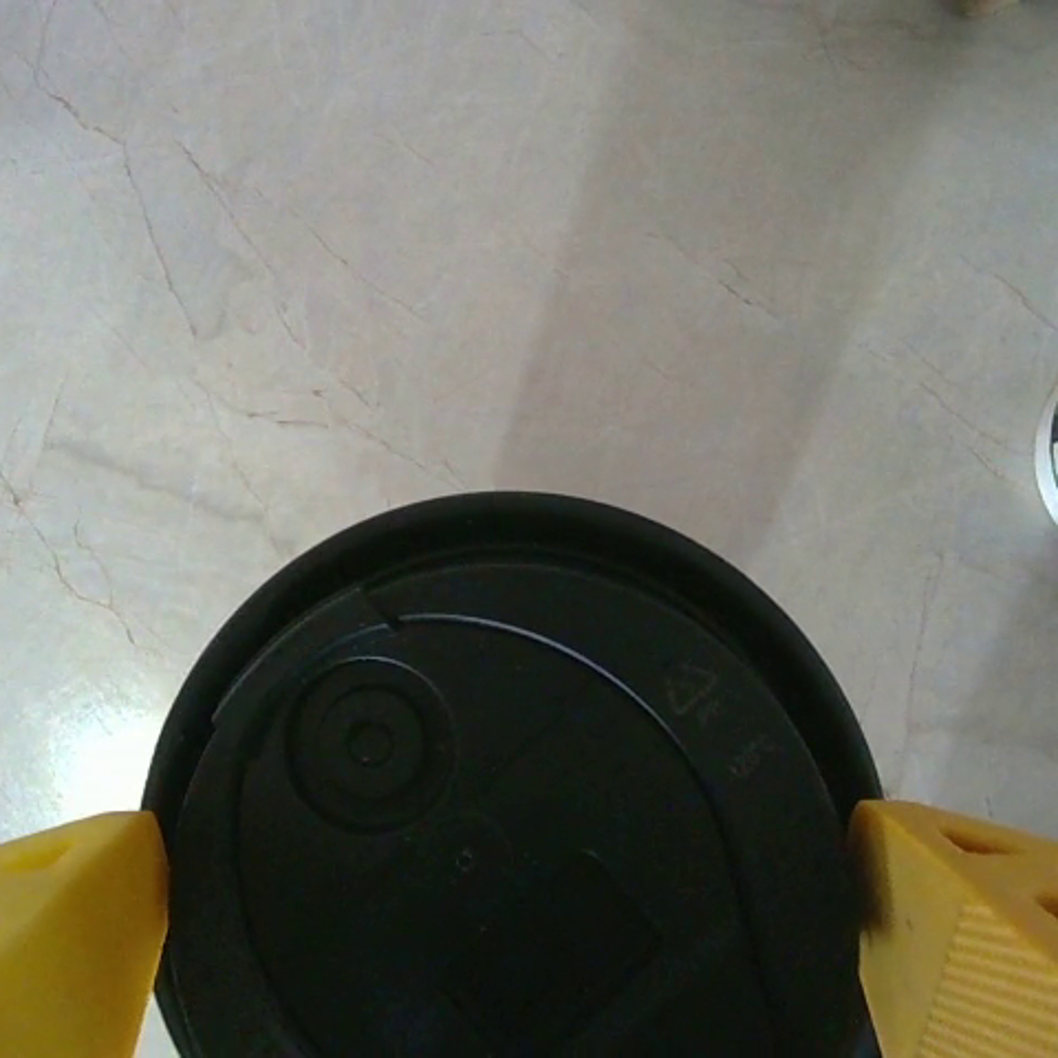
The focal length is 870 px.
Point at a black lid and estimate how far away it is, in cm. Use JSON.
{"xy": [505, 783], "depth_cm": 9.1}
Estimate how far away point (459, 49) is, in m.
0.231
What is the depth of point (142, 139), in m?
0.240
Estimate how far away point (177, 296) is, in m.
0.235
